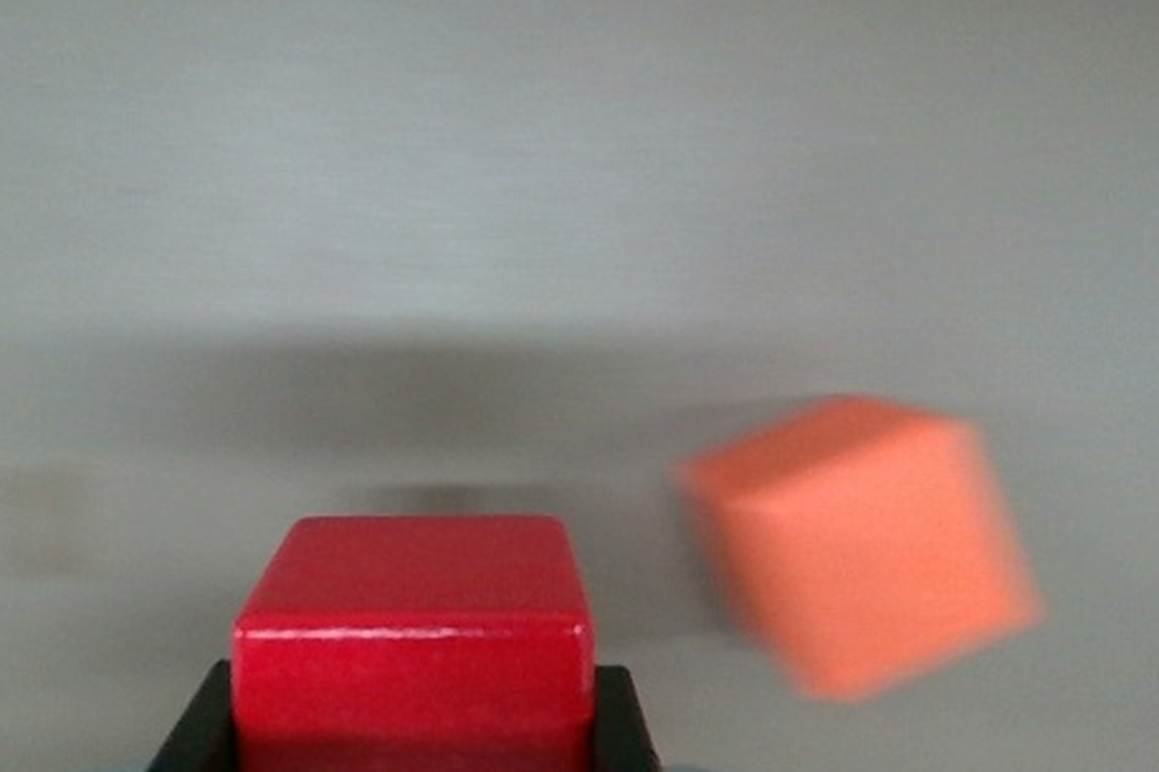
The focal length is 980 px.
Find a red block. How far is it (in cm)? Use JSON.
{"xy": [411, 699], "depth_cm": 13.5}
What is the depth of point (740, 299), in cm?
25.8
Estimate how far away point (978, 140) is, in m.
0.26
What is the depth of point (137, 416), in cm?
25.0
